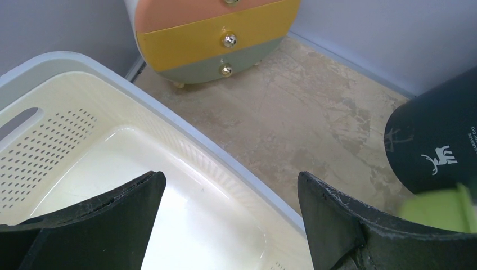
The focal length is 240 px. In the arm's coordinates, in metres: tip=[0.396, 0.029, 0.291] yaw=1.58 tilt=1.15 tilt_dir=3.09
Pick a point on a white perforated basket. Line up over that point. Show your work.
White perforated basket: pixel (88, 132)
Where the gripper would land: (214, 200)
Error right in the picture: about -0.200 m
Error up in the picture: about 0.096 m
Picture right, in the arm's axes = (cos(yaw), sin(yaw)) = (cos(1.58), sin(1.58)) = (-0.009, 1.000)
Picture up, in the arm's axes = (-sin(yaw), cos(yaw)) = (-1.000, -0.009)
Move = error right * picture right + error up * picture up = -0.200 * (-0.009, 1.000) + 0.096 * (-1.000, -0.009) = (-0.094, -0.201) m
New position = tip + move = (0.396, 0.029) + (-0.094, -0.201) = (0.302, -0.172) m
Distance to move = sqrt((-0.094)^2 + (-0.201)^2) = 0.222 m
Lined up before the move (within 0.02 m)? 0.222 >= 0.02, so no
